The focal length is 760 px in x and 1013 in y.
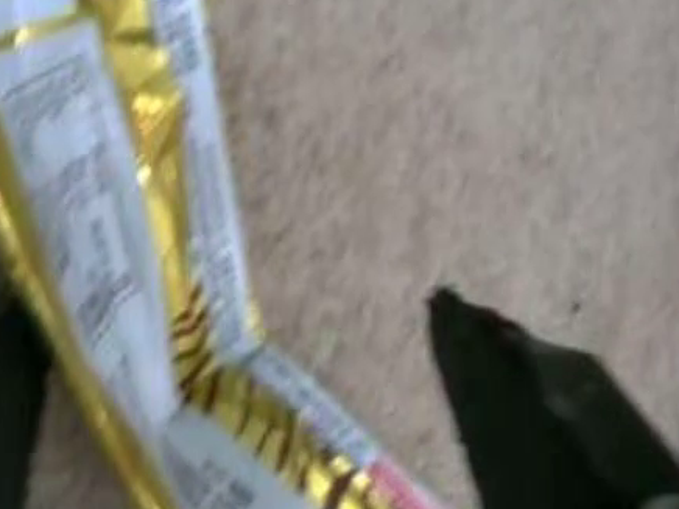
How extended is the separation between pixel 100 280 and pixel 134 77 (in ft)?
0.092

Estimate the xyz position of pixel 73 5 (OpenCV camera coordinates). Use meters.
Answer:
(-0.042, -0.030, 0.117)

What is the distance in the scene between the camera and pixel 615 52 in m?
0.342

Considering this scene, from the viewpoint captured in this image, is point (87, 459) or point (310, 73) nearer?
point (87, 459)

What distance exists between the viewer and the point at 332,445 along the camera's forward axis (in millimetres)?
143

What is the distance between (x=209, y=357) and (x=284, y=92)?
0.053 meters

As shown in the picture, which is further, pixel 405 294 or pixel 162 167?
pixel 405 294

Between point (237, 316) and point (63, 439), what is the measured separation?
39 millimetres

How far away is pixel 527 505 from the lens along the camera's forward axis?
104mm

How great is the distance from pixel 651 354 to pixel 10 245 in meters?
0.362

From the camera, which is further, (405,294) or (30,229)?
(405,294)

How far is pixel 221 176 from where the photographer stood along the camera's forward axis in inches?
5.74

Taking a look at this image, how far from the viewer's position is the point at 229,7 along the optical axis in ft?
0.520

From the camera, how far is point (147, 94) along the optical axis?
13.1 centimetres

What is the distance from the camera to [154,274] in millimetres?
131

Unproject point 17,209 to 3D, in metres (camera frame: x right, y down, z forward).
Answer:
(-0.048, -0.005, 0.107)

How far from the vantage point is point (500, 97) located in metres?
0.260

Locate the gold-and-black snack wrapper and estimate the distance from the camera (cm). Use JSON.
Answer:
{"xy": [126, 293], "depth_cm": 12.4}
